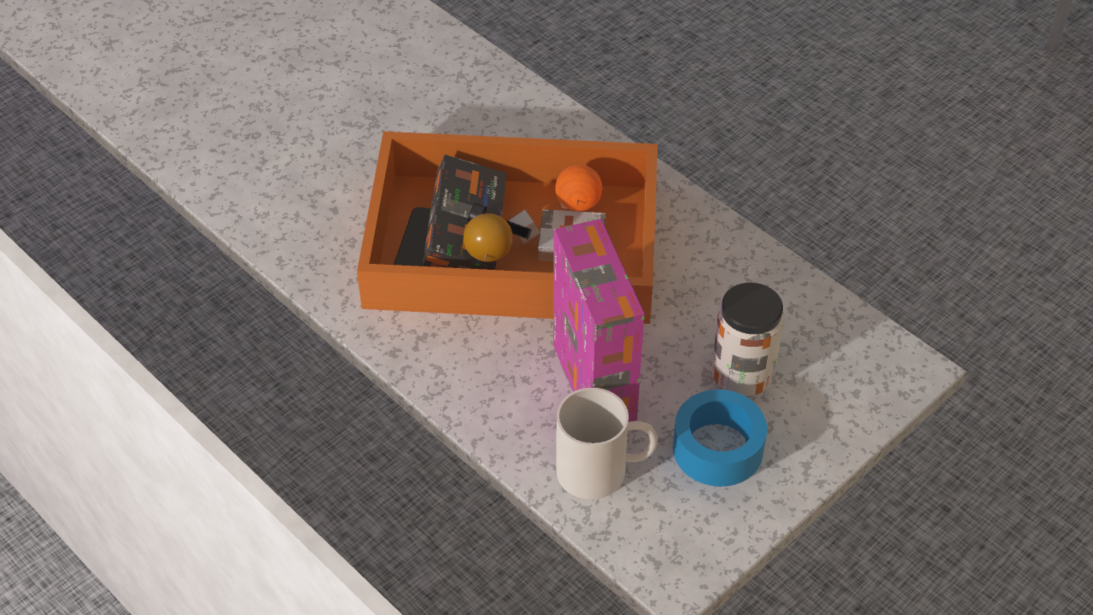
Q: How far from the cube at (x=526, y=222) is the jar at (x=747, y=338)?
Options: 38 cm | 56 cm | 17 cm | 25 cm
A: 38 cm
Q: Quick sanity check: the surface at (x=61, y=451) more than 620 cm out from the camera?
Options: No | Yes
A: No
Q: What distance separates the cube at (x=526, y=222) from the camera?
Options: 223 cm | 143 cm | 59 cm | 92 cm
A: 223 cm
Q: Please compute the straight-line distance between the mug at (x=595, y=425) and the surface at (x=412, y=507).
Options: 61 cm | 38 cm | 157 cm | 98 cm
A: 98 cm
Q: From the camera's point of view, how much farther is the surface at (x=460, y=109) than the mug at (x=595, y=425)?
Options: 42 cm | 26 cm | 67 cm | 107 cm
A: 42 cm
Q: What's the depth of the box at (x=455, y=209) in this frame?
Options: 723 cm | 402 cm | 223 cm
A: 223 cm
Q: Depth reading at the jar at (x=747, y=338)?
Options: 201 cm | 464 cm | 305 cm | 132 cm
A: 201 cm
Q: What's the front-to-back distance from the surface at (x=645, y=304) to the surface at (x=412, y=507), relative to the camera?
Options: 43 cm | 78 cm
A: 78 cm
